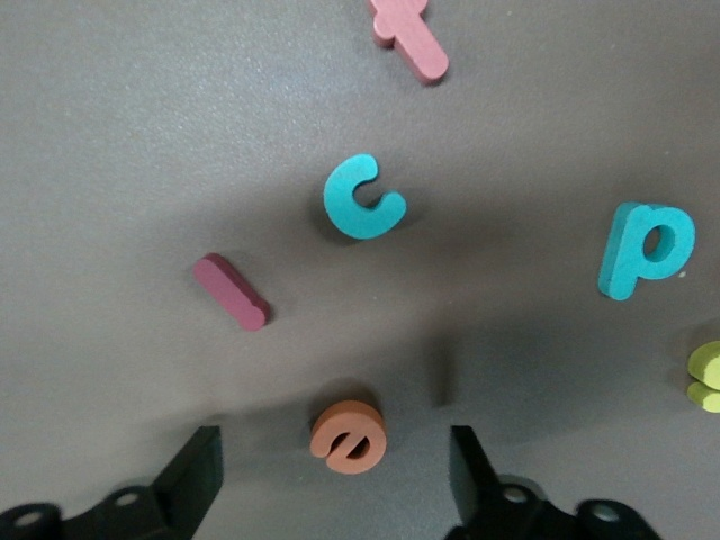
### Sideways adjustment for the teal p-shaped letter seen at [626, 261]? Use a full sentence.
With respect to the gripper tips, the lateral displacement of the teal p-shaped letter seen at [626, 261] is 9 cm to the right.

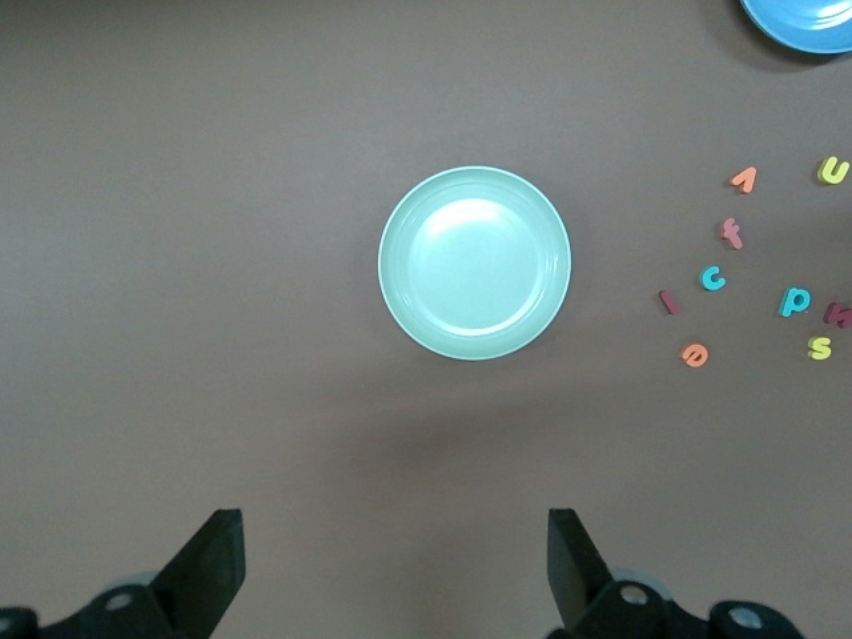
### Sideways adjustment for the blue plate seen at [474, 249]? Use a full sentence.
With respect to the gripper tips, the lateral displacement of the blue plate seen at [474, 249] is 6 cm to the right.

